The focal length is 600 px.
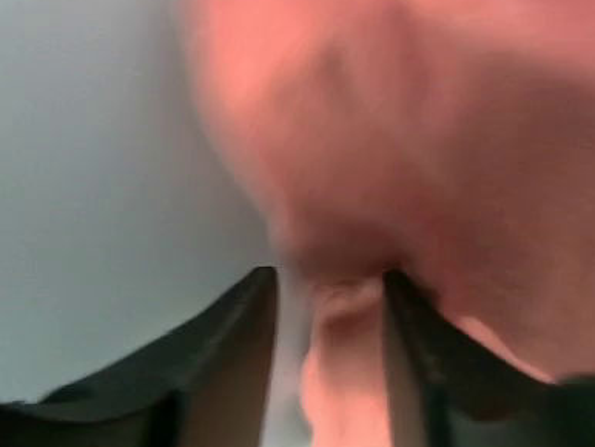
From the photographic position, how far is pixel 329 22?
0.123 meters

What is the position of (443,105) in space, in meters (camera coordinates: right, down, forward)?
(0.031, -0.025, 0.126)

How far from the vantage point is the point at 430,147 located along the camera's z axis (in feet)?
0.427

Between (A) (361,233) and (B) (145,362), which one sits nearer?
(B) (145,362)

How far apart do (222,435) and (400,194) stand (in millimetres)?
69

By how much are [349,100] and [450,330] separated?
5.5cm

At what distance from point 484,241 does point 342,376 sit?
0.169ft

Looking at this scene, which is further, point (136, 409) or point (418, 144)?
point (418, 144)

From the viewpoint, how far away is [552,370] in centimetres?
13.7

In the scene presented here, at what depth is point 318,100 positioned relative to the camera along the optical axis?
0.130 m

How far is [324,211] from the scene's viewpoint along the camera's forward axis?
0.458 feet

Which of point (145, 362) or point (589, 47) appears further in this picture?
point (589, 47)

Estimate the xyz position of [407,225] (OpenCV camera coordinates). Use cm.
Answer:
(2.5, 0.1, 13.7)

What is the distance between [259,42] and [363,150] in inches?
1.25

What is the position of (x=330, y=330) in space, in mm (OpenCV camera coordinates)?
(9, 27, 153)

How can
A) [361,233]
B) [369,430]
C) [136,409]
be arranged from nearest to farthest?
[136,409] → [361,233] → [369,430]

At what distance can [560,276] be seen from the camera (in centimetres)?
13.4

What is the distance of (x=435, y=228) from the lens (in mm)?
138

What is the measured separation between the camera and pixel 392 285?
126 mm

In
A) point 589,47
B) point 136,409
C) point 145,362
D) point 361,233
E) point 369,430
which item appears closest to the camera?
point 136,409

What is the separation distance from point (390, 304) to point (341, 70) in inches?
1.96

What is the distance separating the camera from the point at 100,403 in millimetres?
70
